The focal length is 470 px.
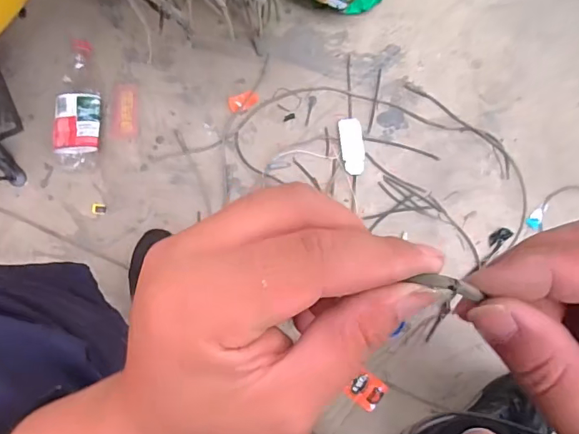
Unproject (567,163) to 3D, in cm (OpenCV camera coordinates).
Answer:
(45.9, -8.6, 78.9)

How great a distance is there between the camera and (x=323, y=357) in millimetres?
140

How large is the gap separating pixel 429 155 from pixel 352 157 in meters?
0.129

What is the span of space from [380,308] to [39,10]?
890mm

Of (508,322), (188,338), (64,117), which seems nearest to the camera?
(188,338)

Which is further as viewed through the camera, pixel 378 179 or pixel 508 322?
pixel 378 179

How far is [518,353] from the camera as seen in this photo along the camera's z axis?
146mm

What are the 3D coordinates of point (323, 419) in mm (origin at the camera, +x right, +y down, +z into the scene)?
(55, 324, 724)

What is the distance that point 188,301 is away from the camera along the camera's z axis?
0.125 m

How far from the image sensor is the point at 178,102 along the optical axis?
800mm

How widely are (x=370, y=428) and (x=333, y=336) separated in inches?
25.82

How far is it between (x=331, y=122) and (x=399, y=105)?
118 millimetres

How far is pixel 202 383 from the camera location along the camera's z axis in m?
0.129

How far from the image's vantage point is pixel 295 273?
5.02 inches

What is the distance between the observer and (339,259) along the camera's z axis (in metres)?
0.131

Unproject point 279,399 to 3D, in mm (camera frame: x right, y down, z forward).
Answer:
(-3, 54, 134)

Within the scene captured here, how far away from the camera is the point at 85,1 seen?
81.9 centimetres

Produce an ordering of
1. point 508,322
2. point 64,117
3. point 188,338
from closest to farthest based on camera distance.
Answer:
point 188,338, point 508,322, point 64,117

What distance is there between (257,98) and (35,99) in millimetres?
374

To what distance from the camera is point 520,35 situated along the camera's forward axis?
812 mm

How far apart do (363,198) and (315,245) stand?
65.5 cm

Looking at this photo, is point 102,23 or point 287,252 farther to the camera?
point 102,23

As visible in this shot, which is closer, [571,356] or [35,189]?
[571,356]
